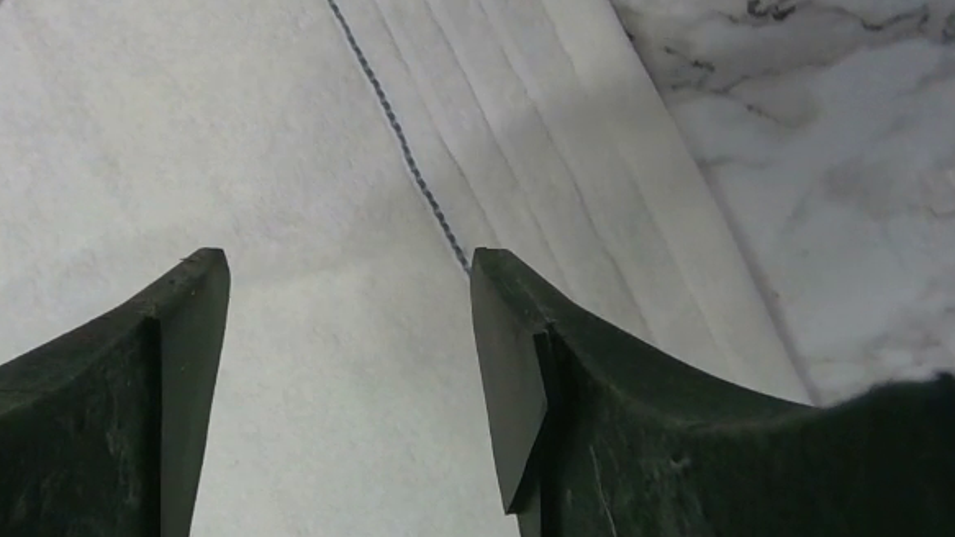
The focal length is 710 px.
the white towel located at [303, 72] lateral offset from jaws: left by 1.8 cm
